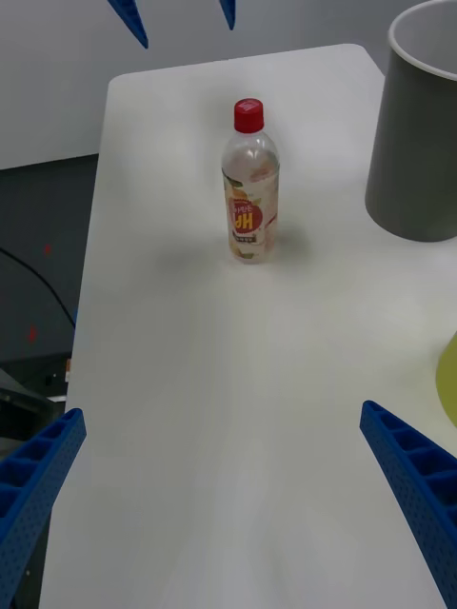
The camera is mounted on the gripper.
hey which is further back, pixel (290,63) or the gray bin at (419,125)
Comparing the gray bin at (419,125) and pixel (290,63), the more distant object is pixel (290,63).
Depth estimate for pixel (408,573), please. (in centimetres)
The z-distance from the camera to pixel (408,573) is 32.3 centimetres.
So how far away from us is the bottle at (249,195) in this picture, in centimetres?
Looking through the camera, the bottle at (249,195) is about 41.2 centimetres away.
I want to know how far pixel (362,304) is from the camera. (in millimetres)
Pixel (362,304) lies at roughly 472 millimetres from the camera.
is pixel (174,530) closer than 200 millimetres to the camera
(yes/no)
No.
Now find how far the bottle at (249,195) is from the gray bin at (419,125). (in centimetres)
Measured in 3D, the distance from the gray bin at (419,125) to the bottle at (249,195) is 20.8 centimetres.
